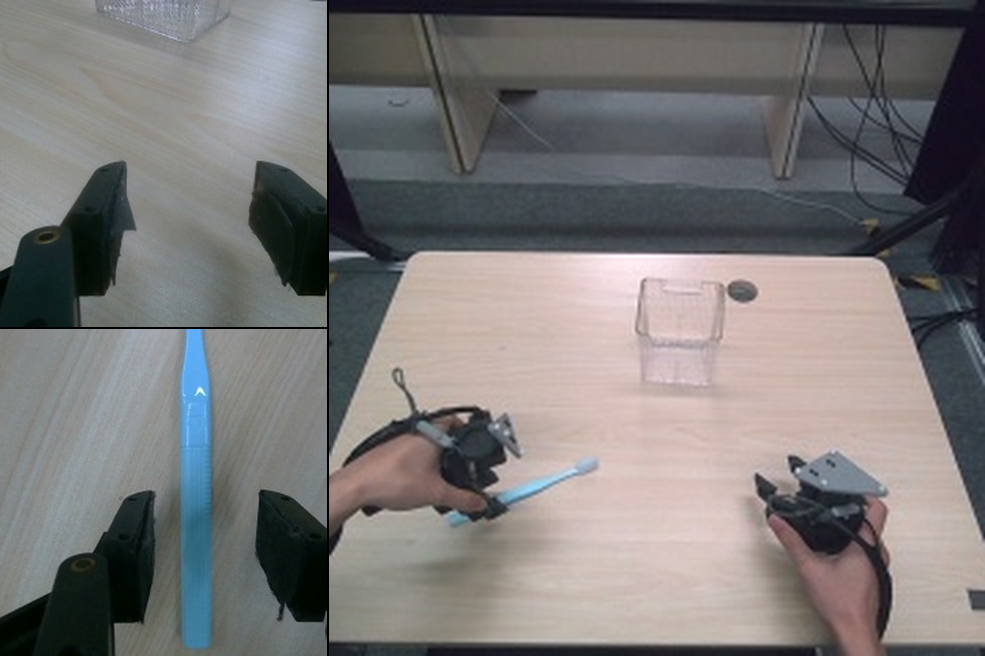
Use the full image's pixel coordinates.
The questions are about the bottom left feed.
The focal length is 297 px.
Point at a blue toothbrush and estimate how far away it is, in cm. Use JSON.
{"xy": [197, 498], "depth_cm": 12.7}
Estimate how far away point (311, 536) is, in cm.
7.3
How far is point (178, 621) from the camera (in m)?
0.138
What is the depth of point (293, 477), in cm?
13.1
